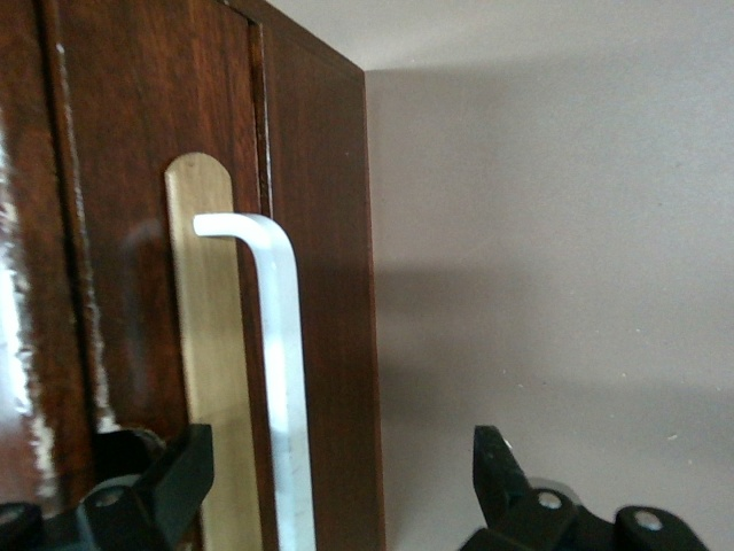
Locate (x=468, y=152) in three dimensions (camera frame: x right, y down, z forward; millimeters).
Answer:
(58, -76, 262)

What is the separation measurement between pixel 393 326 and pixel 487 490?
169mm

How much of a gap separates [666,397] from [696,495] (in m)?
0.054

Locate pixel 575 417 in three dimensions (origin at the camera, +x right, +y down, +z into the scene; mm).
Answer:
(119, 79, 256)

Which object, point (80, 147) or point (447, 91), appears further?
point (447, 91)

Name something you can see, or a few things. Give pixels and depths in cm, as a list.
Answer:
- closed drawer (138,230): 13.1 cm

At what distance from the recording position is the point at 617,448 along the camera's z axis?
24.9 centimetres

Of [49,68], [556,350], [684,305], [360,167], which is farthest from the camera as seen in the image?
[360,167]

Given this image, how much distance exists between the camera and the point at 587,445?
0.837 feet

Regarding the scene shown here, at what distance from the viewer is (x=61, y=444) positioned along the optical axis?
0.370 ft

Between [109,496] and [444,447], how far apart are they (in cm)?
22.7

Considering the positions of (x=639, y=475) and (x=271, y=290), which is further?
(x=639, y=475)

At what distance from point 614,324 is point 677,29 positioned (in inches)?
5.85

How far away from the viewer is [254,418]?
173mm

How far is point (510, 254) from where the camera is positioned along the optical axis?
0.851 ft

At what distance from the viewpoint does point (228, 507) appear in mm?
159

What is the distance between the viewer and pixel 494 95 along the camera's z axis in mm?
251

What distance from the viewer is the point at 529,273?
256mm
